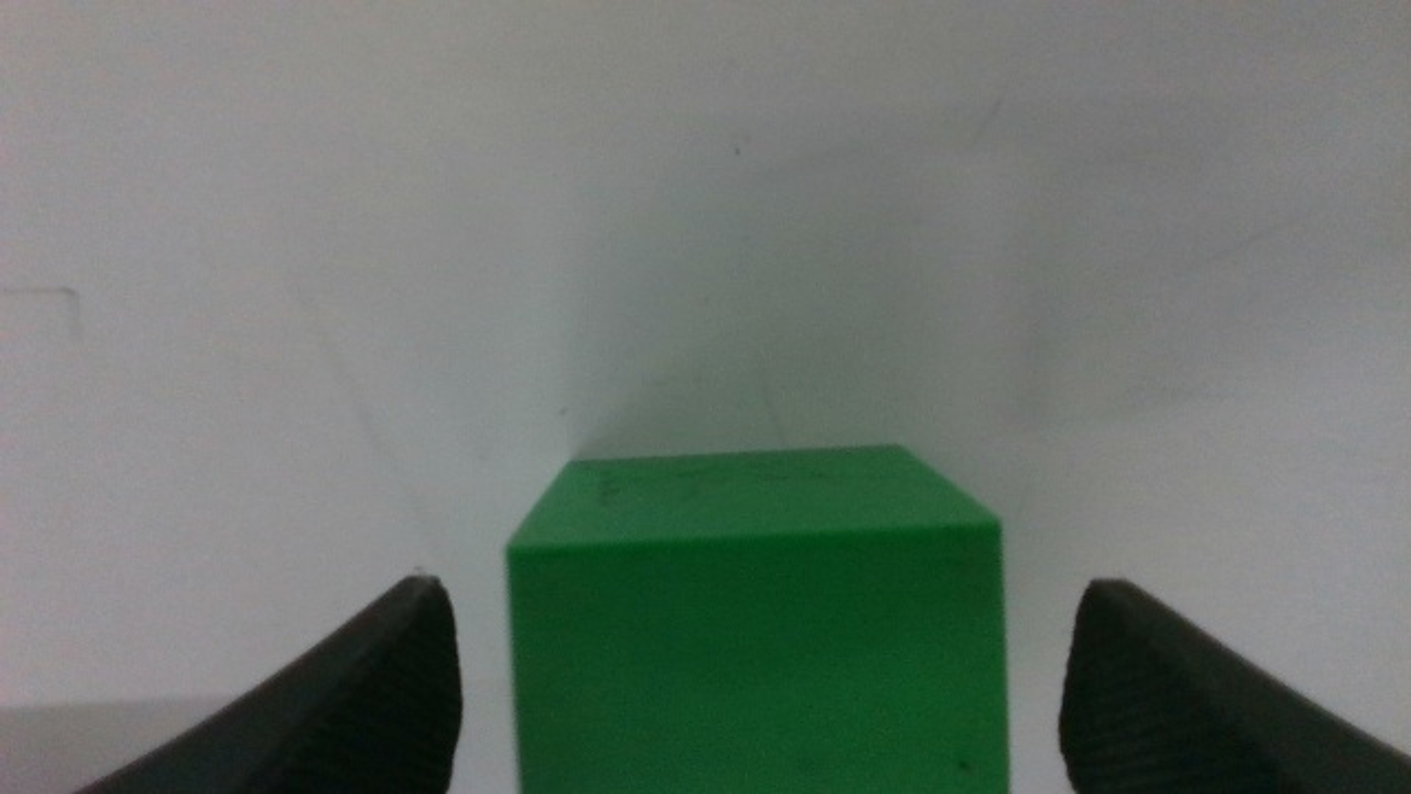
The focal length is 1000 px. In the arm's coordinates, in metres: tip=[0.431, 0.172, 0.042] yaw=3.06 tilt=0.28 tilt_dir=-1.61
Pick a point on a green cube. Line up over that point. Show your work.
Green cube: pixel (757, 592)
Where the gripper would land: (761, 660)
Gap right in the image ≈ -0.001 m
Gap up in the image ≈ 0.014 m
Image right, in the arm's axes = (cos(yaw), sin(yaw)) = (cos(3.06), sin(3.06)) = (-0.997, 0.082)
Image up, in the arm's axes = (-sin(yaw), cos(yaw)) = (-0.082, -0.997)
Move = gap right × image right + gap up × image up = -0.001 × (-0.997, 0.082) + 0.014 × (-0.082, -0.997) = (0.000, -0.014) m
New position = tip + move = (0.431, 0.172) + (0.000, -0.014) = (0.431, 0.158) m
Distance to move = √(0.000² + (-0.014)²) = 0.014 m
Lined up to begin with (within 0.02 m)? 0.014 < 0.02, so yes
